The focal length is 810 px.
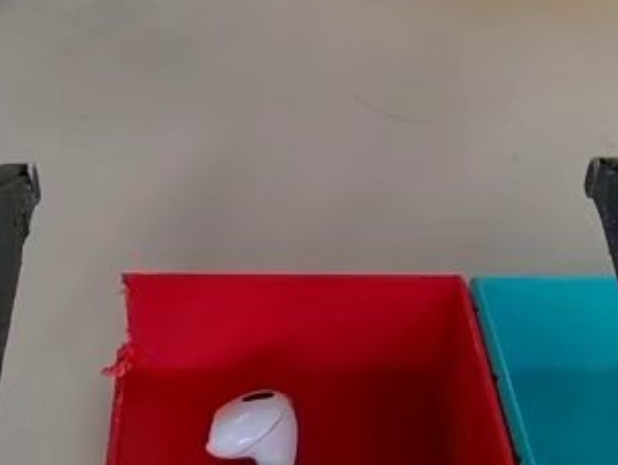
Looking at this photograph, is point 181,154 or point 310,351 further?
point 181,154

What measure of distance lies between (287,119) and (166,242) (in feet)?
0.22

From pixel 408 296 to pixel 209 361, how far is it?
0.159 ft

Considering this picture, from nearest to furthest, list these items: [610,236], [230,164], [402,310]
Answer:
1. [610,236]
2. [402,310]
3. [230,164]

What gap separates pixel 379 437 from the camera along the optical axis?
0.618 feet

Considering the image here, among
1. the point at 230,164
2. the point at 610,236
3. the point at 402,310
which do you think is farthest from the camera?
the point at 230,164

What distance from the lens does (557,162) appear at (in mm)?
263

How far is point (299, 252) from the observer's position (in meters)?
0.23

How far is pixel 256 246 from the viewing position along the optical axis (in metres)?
0.23

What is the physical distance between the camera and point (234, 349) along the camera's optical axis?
186 millimetres

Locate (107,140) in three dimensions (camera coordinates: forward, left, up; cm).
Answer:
(25.2, 6.4, 2.9)

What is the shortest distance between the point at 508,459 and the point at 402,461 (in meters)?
0.04

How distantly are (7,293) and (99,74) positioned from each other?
0.648 feet

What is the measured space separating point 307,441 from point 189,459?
2.6 centimetres

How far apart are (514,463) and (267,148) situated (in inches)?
5.28

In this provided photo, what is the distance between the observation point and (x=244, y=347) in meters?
0.19

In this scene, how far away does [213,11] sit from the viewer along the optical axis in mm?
312

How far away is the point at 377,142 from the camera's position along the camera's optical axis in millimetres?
263

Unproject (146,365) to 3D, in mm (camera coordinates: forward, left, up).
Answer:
(188, 37, -30)

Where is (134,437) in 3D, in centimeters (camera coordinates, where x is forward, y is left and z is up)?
(18.2, 3.9, -4.5)

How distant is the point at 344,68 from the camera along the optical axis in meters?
0.29

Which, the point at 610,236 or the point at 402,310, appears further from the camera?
the point at 402,310
